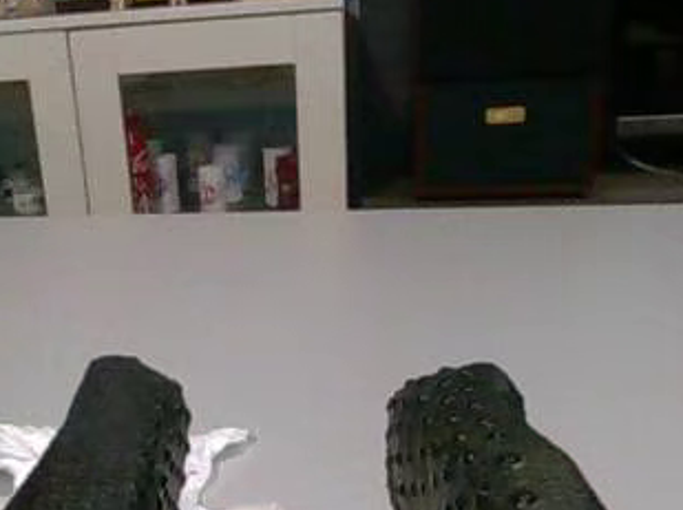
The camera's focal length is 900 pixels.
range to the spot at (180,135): 126.1 centimeters
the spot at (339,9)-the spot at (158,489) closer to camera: the spot at (158,489)
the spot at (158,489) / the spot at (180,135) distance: 121.7 centimeters
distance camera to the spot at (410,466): 9.9 centimeters
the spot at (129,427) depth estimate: 8.0 centimeters
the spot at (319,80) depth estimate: 119.3 centimeters
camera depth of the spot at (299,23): 117.4 centimeters
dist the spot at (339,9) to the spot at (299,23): 5.2 centimeters
